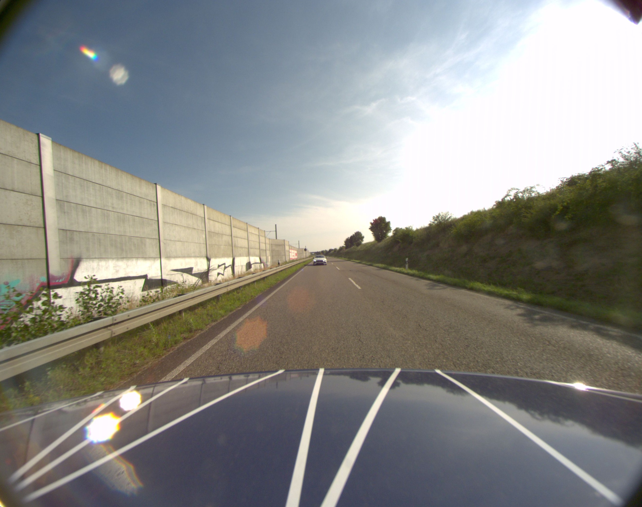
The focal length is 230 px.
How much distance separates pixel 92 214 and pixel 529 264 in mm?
18593

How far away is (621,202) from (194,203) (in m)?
21.5

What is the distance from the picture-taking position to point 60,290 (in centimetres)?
754

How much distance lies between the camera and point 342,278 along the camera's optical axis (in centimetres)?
1399

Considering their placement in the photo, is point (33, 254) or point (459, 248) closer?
point (33, 254)

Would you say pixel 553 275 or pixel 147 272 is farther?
pixel 147 272

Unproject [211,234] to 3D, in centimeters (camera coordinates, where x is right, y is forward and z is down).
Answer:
(-894, 1826, -174)

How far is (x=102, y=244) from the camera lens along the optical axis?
917cm

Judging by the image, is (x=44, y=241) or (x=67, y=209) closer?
(x=44, y=241)

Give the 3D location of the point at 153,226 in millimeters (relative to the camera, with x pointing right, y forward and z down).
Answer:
(-8959, 11957, -1569)

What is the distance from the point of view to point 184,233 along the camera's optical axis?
14.6 m

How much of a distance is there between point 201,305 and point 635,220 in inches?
568

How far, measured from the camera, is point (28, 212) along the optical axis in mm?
6937

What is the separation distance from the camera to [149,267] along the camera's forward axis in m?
11.6

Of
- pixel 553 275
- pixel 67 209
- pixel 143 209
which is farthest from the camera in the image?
pixel 143 209

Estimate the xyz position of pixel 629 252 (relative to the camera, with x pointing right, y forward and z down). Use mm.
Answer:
(10169, 7461, -107)

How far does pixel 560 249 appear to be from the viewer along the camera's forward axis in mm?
9720

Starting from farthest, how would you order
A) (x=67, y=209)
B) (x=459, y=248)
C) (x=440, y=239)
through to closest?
1. (x=440, y=239)
2. (x=459, y=248)
3. (x=67, y=209)

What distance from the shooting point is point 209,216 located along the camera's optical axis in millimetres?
18080

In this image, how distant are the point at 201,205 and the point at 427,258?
1948 centimetres

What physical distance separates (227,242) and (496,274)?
20.2 metres

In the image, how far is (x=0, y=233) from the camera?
20.6 feet

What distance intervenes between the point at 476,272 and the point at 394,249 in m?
20.2
